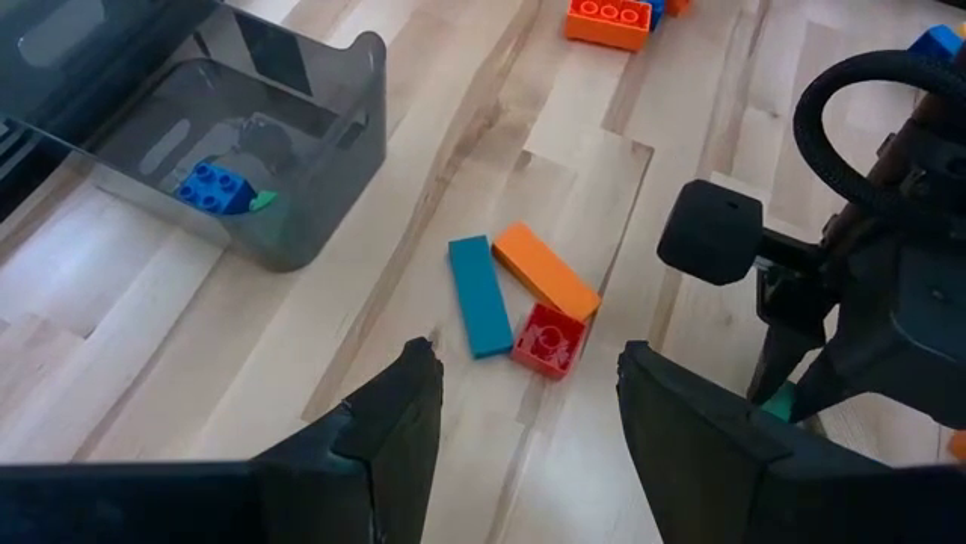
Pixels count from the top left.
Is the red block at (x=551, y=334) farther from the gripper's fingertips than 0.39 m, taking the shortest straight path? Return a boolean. False
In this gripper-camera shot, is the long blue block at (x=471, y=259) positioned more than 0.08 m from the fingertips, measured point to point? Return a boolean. True
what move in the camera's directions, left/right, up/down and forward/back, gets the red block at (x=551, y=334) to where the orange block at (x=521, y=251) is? Left by 0.016 m, then up by 0.048 m, then forward by 0.023 m.
